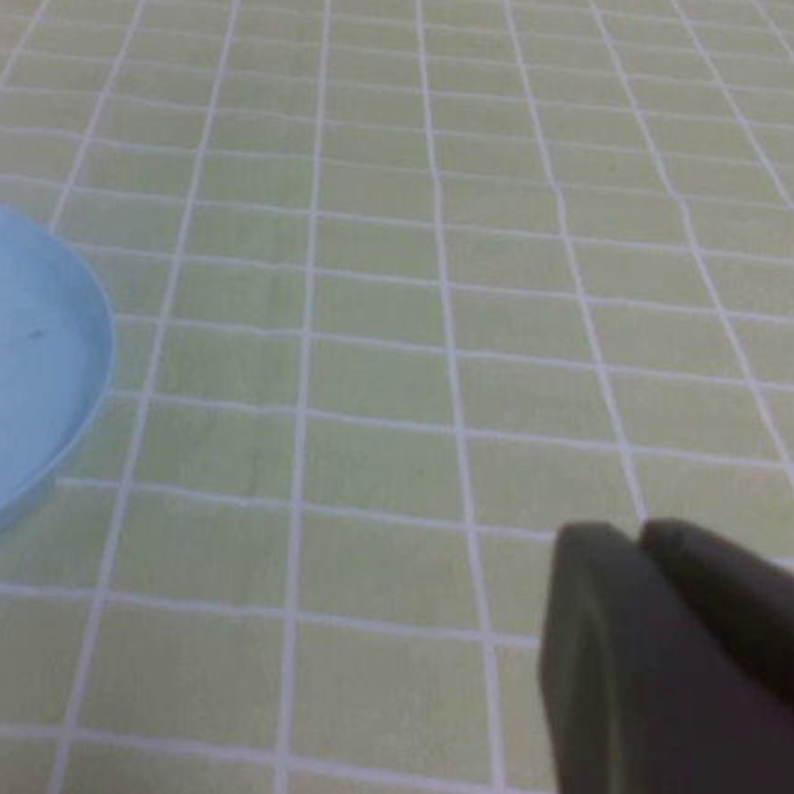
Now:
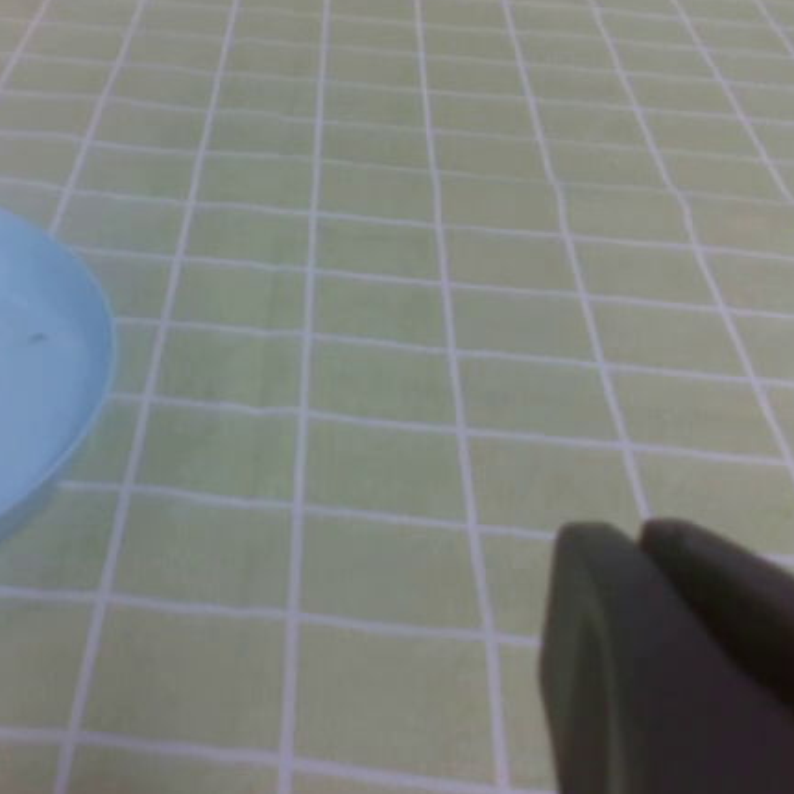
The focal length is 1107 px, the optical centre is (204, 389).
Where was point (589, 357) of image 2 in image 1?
[588, 358]
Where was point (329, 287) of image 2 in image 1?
[329, 286]
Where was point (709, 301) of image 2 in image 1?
[709, 304]
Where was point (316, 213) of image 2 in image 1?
[316, 212]
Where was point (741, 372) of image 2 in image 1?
[740, 374]
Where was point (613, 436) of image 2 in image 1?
[612, 438]
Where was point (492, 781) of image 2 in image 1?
[488, 782]
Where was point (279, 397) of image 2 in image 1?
[278, 396]
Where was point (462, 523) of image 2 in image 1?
[460, 523]
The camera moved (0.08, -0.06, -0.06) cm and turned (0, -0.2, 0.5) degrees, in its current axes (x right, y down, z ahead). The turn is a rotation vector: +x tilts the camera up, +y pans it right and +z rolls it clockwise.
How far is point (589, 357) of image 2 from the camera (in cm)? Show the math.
In image 1: (588, 358)
Lens distortion: small
Corrected for the turn = (588, 358) rotated by (0, 0.2, -0.5) degrees = (592, 355)
Shift in x = 592 − 589 = 3 px, too small to triangulate
Depth ≈ 34.4 cm
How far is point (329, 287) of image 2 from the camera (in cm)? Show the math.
In image 1: (329, 286)
Lens distortion: small
Corrected for the turn = (329, 286) rotated by (0, 0.2, -0.5) degrees = (332, 285)
Shift in x = 332 − 329 = 3 px, too small to triangulate
Depth ≈ 36.3 cm
